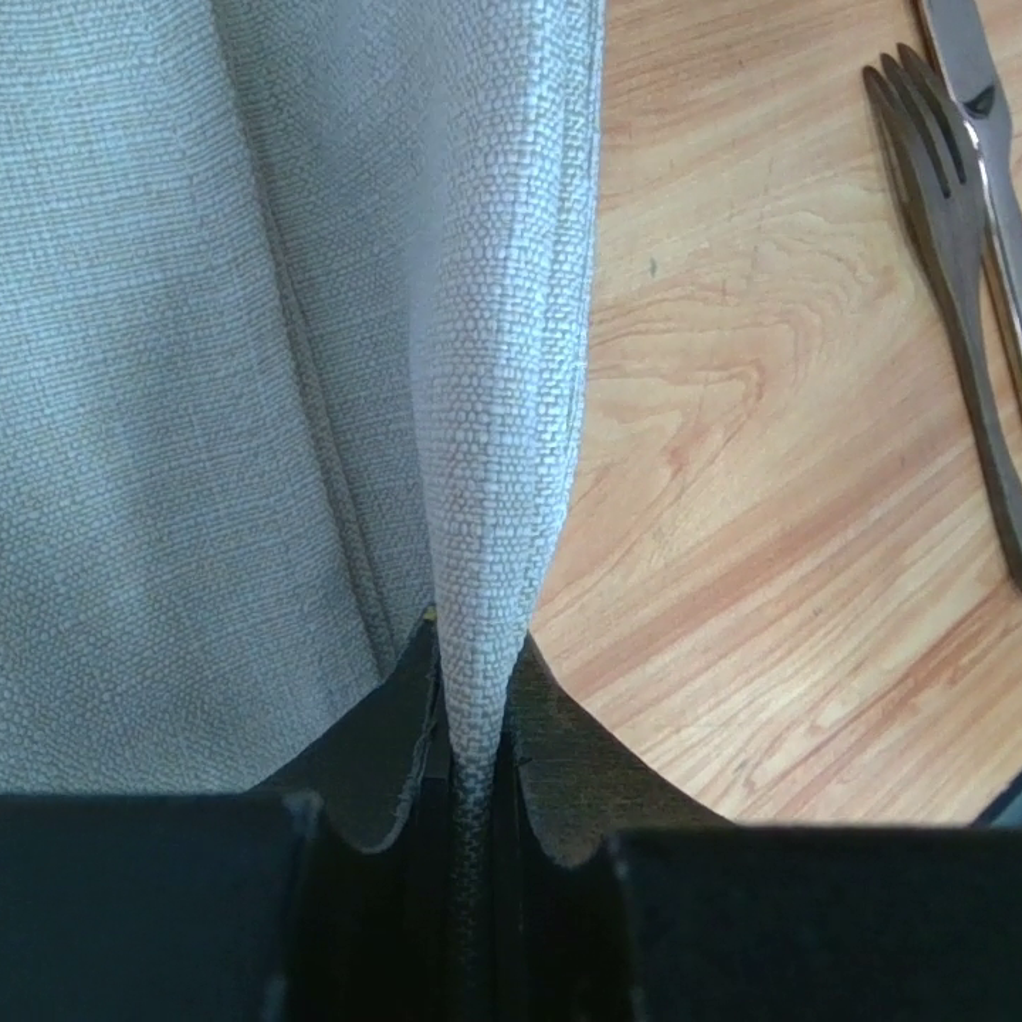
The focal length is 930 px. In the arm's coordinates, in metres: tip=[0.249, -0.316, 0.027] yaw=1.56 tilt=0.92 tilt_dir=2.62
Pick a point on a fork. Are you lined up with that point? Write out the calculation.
Fork: pixel (953, 277)
Going straight down, the gripper lands at: (435, 623)
Gap right in the picture ≈ 0.141 m
Gap up in the picture ≈ 0.072 m
Picture right, in the arm's axes = (cos(yaw), sin(yaw)) = (cos(1.56), sin(1.56)) = (0.011, 1.000)
Picture up, in the arm's axes = (-sin(yaw), cos(yaw)) = (-1.000, 0.011)
Move = gap right × picture right + gap up × picture up = 0.141 × (0.011, 1.000) + 0.072 × (-1.000, 0.011) = (-0.070, 0.142) m
New position = tip + move = (0.249, -0.316) + (-0.070, 0.142) = (0.179, -0.174) m
Length of the move = √((-0.070)² + 0.142²) = 0.158 m
Lined up (within 0.02 m)? 0.158 ≥ 0.02, so no
